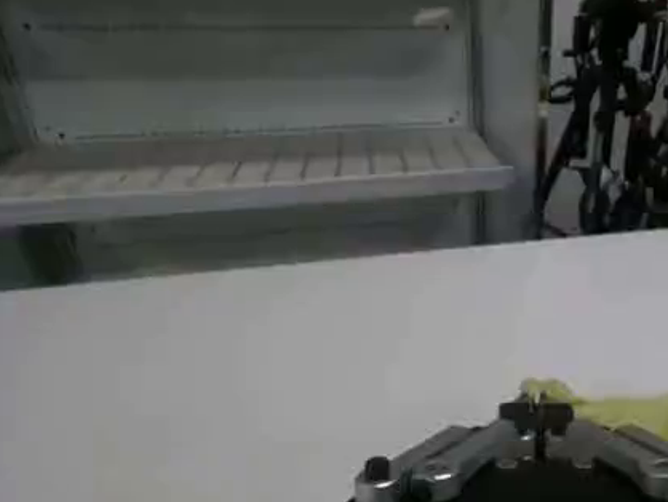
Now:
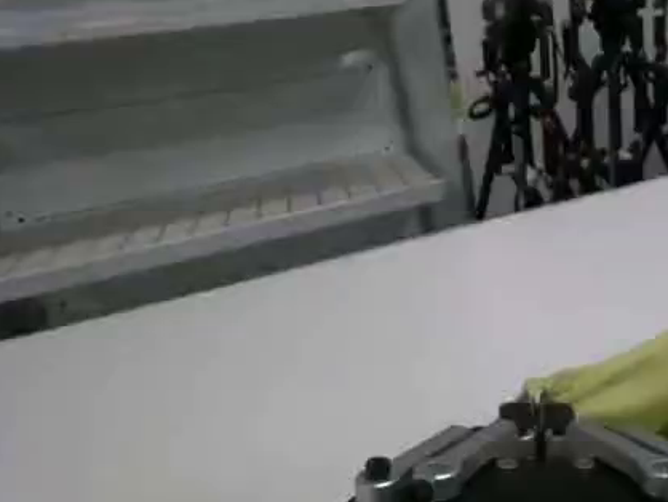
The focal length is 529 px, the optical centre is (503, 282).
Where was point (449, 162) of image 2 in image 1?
[520, 147]
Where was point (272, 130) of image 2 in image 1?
[333, 81]
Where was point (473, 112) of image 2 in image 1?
[551, 95]
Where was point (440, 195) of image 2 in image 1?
[503, 184]
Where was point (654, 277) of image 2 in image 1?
out of view
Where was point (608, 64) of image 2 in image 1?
out of view
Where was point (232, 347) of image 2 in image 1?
[234, 363]
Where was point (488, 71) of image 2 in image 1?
[577, 52]
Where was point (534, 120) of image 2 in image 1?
[621, 117]
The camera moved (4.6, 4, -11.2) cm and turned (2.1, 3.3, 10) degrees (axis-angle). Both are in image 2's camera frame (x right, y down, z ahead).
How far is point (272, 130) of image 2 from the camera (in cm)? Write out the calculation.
Same point in image 1: (333, 81)
Lens distortion: small
Corrected for the turn = (333, 81) rotated by (-2.1, -3.3, -10) degrees = (270, 134)
Parallax in y = 134 - 130 = 4 px, too small to triangulate
Depth ≈ 124.9 cm
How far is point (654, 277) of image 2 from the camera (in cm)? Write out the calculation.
Same point in image 1: out of view, so can't triangulate
Depth ≈ 46.1 cm
